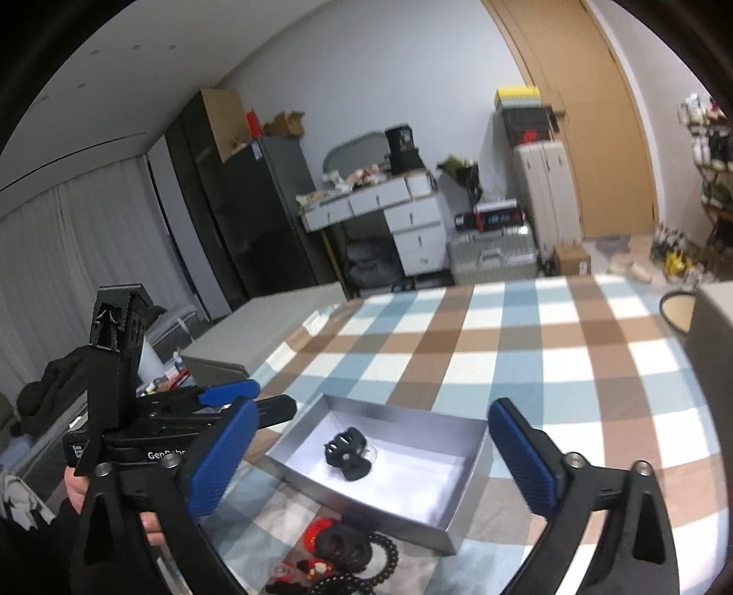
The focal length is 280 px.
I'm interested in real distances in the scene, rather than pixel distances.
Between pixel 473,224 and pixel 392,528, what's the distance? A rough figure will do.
roughly 148 cm
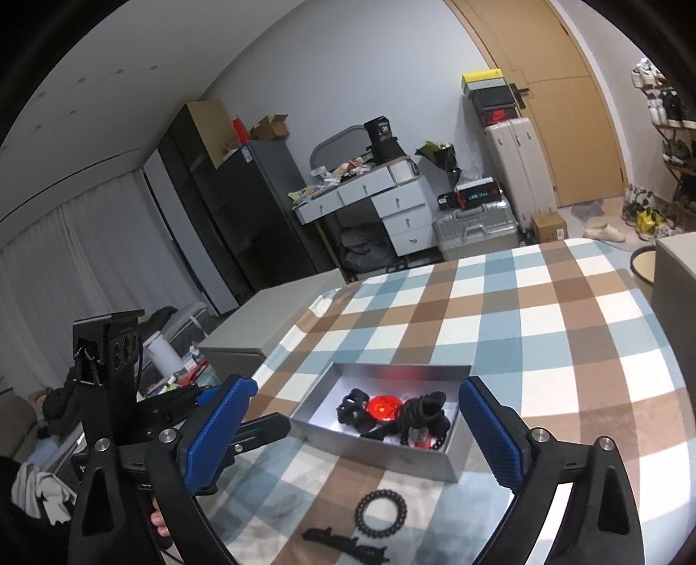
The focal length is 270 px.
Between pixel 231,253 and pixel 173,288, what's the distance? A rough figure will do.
roughly 110 cm
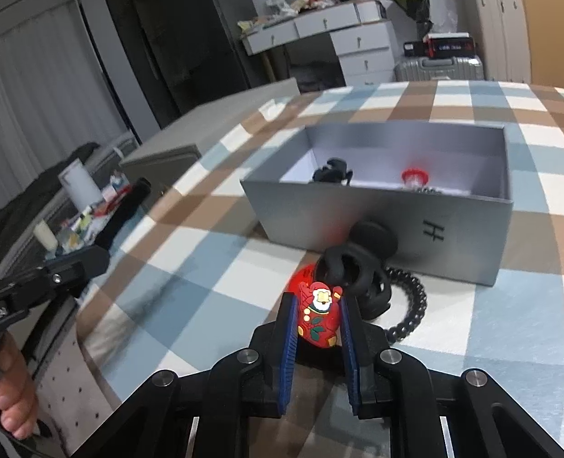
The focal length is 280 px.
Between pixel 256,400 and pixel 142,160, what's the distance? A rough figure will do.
roughly 66 cm
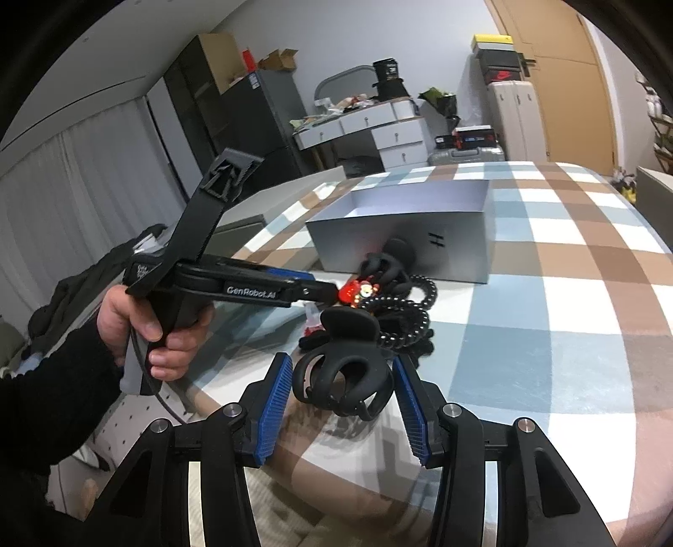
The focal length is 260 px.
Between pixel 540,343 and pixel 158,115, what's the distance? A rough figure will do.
roughly 374 cm
